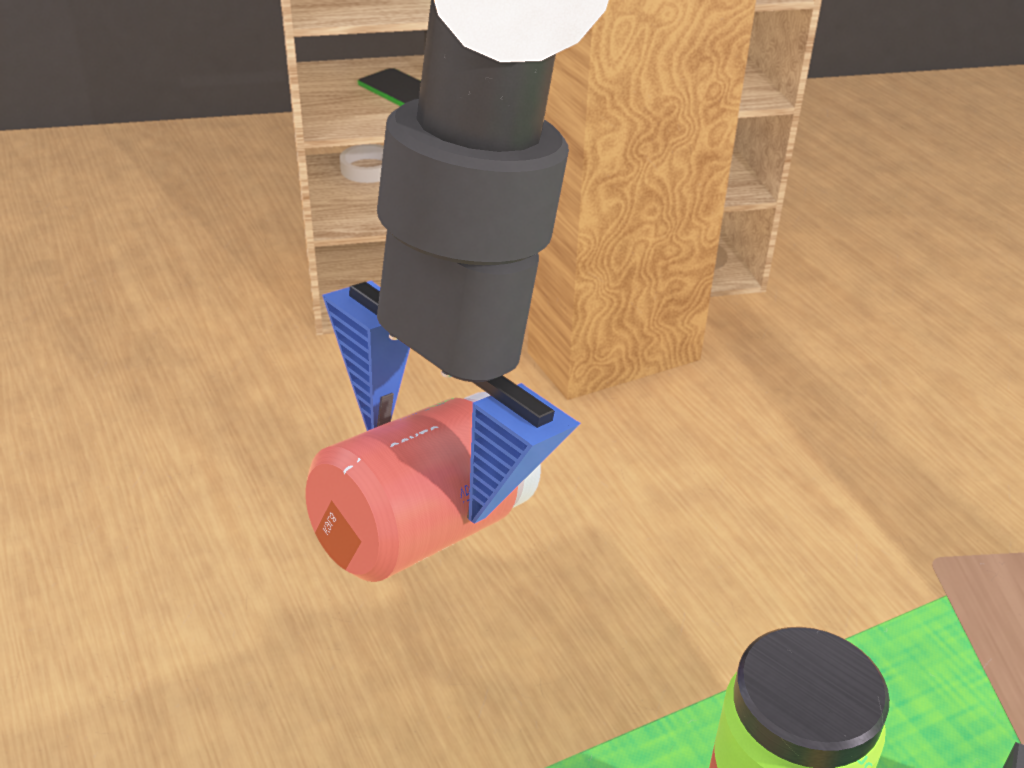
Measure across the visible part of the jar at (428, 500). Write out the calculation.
Real span ≈ 6.1 cm
Edges: (389, 422), (450, 544)
Apparent span = √((450 − 389)² + (544 − 422)²) = 136 px
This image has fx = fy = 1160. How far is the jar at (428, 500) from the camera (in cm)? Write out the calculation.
Distance = focal length × real span / apparent span = 1160 × 6.1 / 136 = 52.0 cm
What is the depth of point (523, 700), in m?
1.323
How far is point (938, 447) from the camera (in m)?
1.683
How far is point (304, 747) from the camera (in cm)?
126.8
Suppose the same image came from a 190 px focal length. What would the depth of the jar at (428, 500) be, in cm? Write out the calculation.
Distance = focal length × real span / apparent span = 190 × 6.1 / 136 = 8.5 cm
